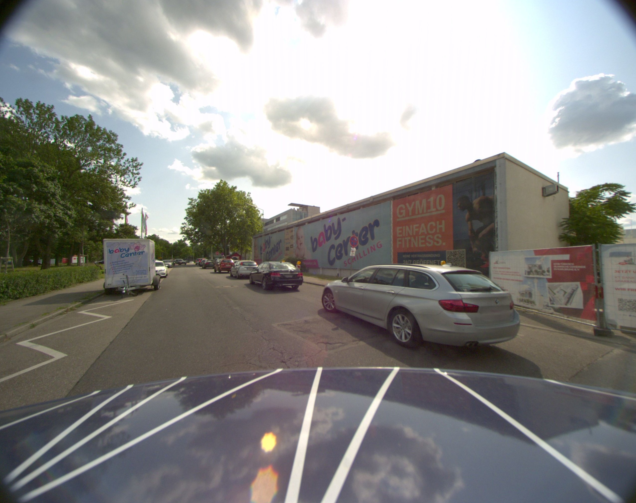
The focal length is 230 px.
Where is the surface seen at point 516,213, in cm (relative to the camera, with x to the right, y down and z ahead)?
(1105, -211, 1254)

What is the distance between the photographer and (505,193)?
12079 mm

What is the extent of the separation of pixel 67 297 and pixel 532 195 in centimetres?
2501

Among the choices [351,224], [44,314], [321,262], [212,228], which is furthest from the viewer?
[212,228]

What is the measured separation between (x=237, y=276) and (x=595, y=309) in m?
18.0

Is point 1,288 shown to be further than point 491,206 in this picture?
No

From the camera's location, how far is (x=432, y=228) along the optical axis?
52.2 ft

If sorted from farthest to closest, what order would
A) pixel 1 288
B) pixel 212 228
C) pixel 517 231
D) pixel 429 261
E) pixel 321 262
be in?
1. pixel 212 228
2. pixel 321 262
3. pixel 429 261
4. pixel 517 231
5. pixel 1 288

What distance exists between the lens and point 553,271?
19.5 ft

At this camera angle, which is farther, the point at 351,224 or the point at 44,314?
the point at 351,224

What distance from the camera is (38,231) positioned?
22006 millimetres

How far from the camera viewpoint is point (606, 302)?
4853mm

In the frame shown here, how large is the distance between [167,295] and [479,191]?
17.7m

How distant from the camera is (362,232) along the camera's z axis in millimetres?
22085

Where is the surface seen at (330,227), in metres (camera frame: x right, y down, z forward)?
(1.46, -2.85, 26.79)

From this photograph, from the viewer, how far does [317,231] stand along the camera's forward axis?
29.4 metres

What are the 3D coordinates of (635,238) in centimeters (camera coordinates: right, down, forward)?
(6879, -280, 4843)

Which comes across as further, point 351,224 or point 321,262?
point 321,262

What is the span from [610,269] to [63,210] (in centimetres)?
3549

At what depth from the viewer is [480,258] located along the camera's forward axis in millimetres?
13355

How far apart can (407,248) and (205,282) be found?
15137mm

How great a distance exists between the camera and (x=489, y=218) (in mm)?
13001

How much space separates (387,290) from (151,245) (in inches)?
480
